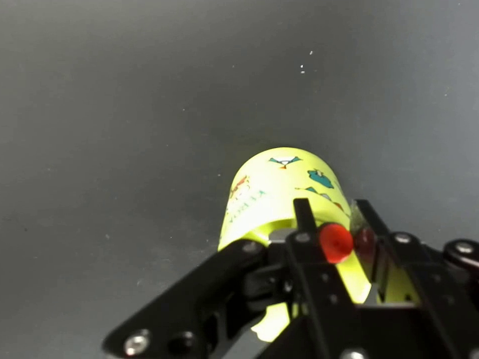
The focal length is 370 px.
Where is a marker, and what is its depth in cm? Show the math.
Pixel: (336, 243)
Endpoints: (328, 223), (344, 260)
Span in the image = √((344 - 328)² + (260 - 223)²) = 40 px
Actual span ≈ 1.8 cm
Distance = focal length · actual span / span in the image = 370 · 1.8 / 40 = 16.6 cm
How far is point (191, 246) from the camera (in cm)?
31.2
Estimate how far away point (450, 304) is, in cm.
8.7
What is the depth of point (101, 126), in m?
0.264
